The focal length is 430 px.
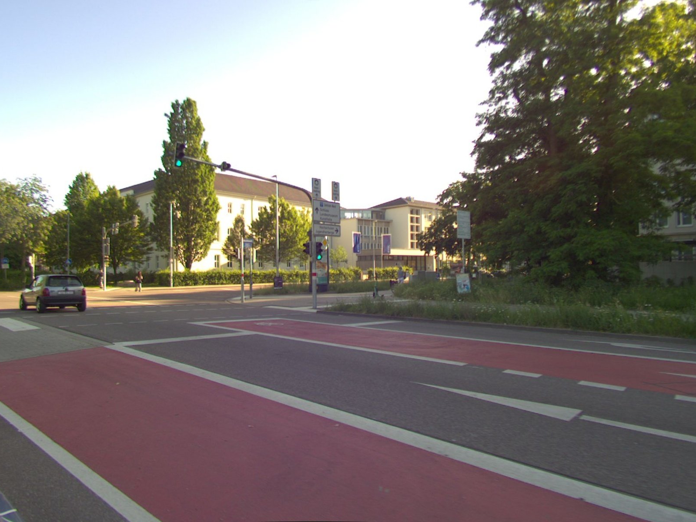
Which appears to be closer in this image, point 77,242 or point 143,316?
point 143,316

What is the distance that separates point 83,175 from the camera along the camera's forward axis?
52932mm

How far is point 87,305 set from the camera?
48.7ft

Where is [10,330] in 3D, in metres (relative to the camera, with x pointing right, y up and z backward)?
(-8.43, -1.69, -10.24)

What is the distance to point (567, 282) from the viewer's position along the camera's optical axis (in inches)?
768

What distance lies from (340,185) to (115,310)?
1137cm

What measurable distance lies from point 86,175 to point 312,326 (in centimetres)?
5371

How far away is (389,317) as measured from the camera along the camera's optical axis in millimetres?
15559

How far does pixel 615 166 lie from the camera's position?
55.1 ft

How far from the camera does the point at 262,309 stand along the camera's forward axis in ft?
66.4

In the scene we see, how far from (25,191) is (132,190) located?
28.9 m

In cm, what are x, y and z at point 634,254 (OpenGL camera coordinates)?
(1091, 23, -1744)

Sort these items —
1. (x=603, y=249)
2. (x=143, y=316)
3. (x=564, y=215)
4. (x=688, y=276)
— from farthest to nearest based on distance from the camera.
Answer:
(x=688, y=276)
(x=564, y=215)
(x=603, y=249)
(x=143, y=316)

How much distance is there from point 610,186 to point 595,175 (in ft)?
5.52

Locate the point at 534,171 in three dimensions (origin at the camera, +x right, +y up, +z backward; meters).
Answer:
(8.57, 4.05, -20.79)

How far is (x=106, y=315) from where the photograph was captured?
15109mm

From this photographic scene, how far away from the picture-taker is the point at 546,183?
19842 mm

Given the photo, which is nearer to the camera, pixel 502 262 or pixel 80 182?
pixel 502 262

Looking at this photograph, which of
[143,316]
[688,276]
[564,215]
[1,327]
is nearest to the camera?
[1,327]

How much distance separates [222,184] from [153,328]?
199 feet

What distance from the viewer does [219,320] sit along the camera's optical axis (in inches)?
532

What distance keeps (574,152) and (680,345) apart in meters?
11.8
